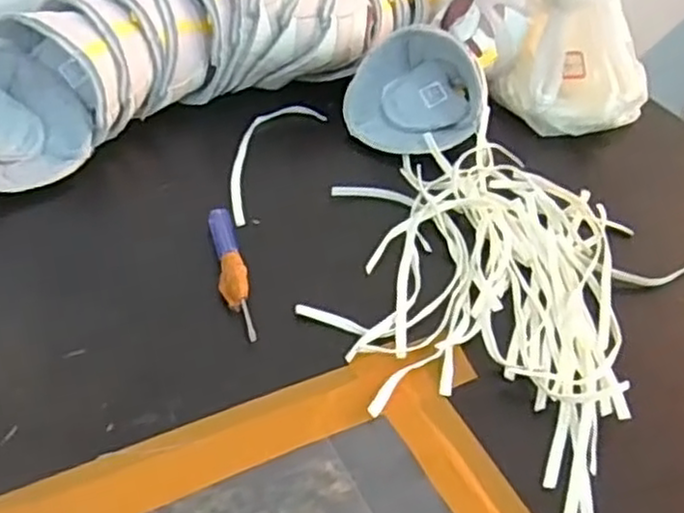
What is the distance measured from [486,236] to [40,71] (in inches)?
15.37

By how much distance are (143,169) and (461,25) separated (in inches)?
12.59

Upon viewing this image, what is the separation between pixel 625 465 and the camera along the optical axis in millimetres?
434

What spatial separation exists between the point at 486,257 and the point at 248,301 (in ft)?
0.584

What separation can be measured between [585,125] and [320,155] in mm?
248

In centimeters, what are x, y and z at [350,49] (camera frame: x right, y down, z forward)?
(0.7, -18.6, 65.4)

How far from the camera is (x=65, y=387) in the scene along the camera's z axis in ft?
1.439

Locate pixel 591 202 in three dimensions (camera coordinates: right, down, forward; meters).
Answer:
(0.204, -0.044, 0.594)

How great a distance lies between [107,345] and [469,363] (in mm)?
234

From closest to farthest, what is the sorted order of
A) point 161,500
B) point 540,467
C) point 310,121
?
point 161,500 → point 540,467 → point 310,121

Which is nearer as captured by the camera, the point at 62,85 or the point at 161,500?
the point at 161,500

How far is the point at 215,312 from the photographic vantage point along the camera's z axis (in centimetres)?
49.1

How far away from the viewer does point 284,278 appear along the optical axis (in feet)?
1.692

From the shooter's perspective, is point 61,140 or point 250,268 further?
point 61,140

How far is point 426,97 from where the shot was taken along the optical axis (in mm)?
667

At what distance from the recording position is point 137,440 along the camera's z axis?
0.414 meters

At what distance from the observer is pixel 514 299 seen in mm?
515

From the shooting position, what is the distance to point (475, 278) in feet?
1.707

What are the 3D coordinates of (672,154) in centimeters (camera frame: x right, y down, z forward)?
(31.2, -9.7, 68.8)

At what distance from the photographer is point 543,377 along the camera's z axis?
18.33 inches

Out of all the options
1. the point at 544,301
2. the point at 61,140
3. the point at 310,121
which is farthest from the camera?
the point at 310,121

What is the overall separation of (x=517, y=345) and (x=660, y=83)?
1039mm

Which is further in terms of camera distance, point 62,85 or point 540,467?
point 62,85
